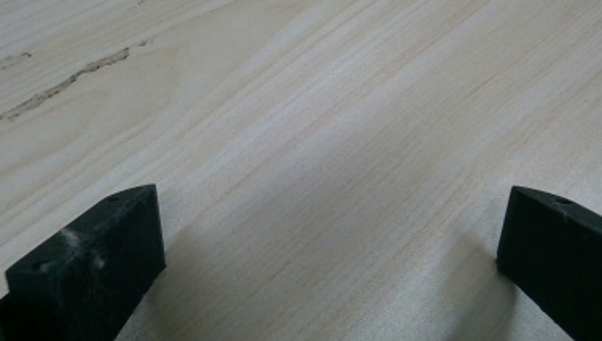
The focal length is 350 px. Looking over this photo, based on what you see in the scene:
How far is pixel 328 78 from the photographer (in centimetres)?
12.8

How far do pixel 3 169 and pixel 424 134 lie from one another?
13.9 centimetres

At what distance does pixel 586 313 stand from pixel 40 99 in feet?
0.553

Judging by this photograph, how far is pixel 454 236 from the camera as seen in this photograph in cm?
10.2

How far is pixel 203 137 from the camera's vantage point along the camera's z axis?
11.7 centimetres

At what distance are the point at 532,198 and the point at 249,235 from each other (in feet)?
0.240

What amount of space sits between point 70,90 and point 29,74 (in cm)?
2.0

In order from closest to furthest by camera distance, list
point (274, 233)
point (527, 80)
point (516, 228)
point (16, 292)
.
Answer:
point (16, 292) < point (516, 228) < point (274, 233) < point (527, 80)

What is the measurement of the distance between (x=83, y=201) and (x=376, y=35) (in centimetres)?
12.1

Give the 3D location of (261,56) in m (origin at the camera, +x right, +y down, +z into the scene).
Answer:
(-0.015, -0.044, 0.133)

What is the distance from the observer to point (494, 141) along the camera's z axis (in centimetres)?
11.7

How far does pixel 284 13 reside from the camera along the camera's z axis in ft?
0.471

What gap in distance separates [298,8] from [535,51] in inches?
3.77

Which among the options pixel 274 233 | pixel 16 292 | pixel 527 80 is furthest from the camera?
pixel 527 80

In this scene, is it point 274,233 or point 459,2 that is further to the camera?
point 459,2

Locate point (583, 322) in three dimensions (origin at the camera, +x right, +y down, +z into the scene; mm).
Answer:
(55, 30, 66)

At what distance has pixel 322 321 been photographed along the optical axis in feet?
0.302

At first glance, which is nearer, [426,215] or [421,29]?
[426,215]

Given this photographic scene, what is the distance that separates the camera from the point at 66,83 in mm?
127

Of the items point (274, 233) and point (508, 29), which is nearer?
point (274, 233)

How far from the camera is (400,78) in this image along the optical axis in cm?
12.8

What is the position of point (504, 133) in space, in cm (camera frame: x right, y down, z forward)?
(7.0, -1.3, 11.8)

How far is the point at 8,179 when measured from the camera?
110 mm
